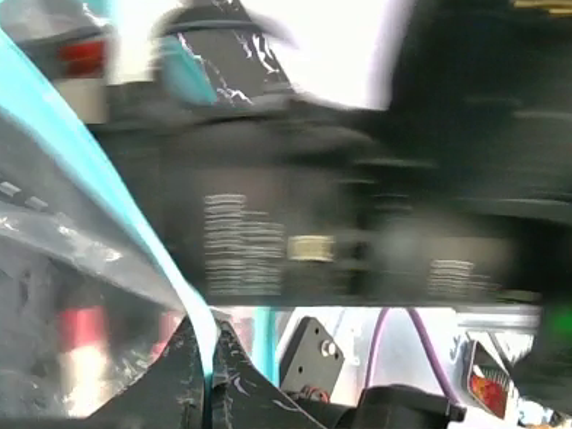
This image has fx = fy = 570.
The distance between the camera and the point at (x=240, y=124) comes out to 14 centimeters.
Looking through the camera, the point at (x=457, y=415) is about 38 centimeters away.
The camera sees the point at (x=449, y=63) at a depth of 11 centimeters.
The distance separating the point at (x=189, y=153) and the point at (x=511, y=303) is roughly 9 centimeters.
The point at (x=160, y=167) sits 13 centimeters from the camera.
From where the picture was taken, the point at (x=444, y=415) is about 38 centimeters away.
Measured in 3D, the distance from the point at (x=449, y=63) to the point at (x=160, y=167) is 7 centimeters.
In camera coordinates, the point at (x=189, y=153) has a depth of 14 centimeters.
